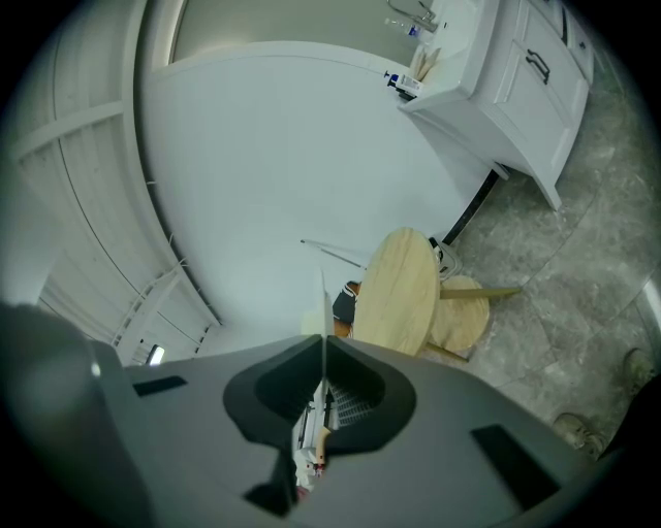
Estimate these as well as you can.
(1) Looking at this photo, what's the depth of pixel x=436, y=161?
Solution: 69.1 cm
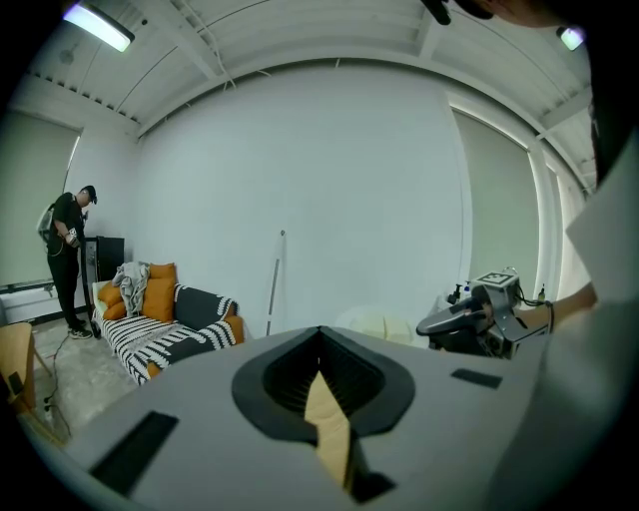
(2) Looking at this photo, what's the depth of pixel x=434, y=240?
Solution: 77.3 cm
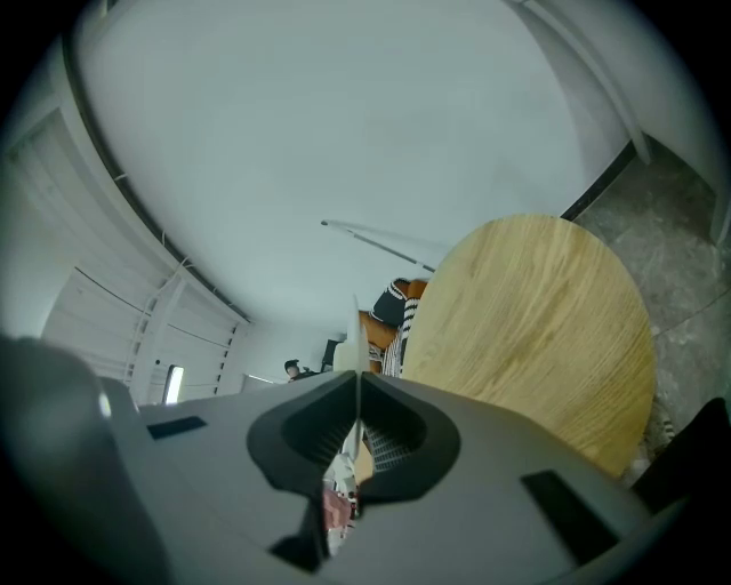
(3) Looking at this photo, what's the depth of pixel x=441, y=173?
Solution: 51.5 cm
